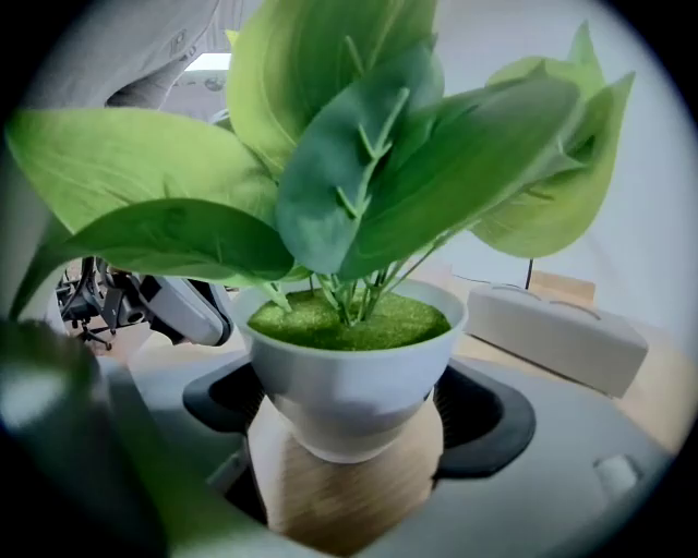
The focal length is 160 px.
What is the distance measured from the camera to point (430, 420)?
9.4 centimetres

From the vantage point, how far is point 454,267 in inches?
28.44

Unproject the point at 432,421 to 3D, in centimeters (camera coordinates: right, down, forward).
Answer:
(6.2, 11.0, 9.3)

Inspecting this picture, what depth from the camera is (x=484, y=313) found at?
0.181 m

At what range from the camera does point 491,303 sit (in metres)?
0.174

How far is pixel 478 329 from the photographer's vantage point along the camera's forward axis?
189mm

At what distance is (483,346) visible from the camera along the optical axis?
0.565 ft

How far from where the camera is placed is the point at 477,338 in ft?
0.624

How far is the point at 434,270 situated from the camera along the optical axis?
26.2 cm

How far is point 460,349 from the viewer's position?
6.87 inches
